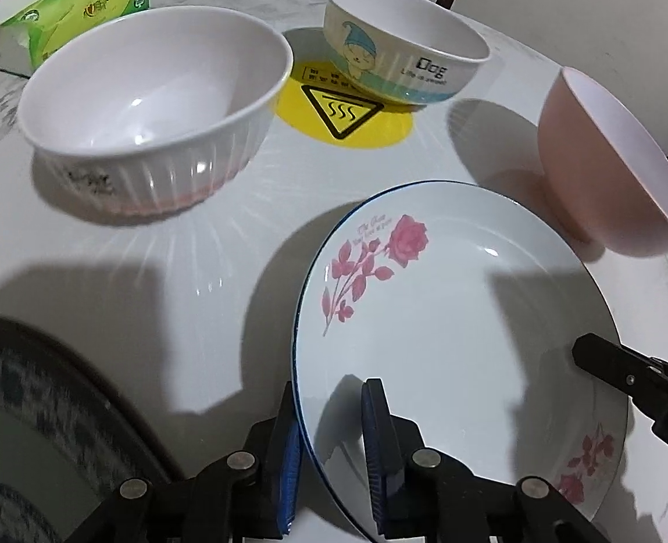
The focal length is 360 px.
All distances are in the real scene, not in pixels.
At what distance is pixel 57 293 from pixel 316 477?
13.1cm

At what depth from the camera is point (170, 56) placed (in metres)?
0.148

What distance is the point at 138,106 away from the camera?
0.514ft

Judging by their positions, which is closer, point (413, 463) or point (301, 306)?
point (413, 463)

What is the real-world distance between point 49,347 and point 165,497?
0.066m

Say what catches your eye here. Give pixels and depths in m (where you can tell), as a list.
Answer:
- rose plate [454, 346]: 0.156 m
- yellow warning sticker [343, 114]: 0.209 m
- cartoon bowl [402, 43]: 0.161 m
- green tissue pack [70, 15]
- ribbed white bowl [152, 102]: 0.161 m

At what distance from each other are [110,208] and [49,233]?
50mm

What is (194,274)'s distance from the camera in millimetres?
140

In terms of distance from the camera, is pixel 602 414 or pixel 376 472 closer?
pixel 376 472

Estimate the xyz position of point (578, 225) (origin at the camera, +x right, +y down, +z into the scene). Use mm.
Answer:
(161, -34, 195)

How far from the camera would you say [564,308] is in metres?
0.166

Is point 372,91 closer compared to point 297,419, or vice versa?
point 297,419

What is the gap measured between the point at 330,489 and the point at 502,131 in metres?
0.281

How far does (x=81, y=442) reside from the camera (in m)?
0.084

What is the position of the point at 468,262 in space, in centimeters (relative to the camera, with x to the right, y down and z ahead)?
(6.7, -0.5, 17.1)

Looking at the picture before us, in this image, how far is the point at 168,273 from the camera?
0.450ft

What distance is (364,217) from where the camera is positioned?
144 mm

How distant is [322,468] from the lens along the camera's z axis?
0.310 ft
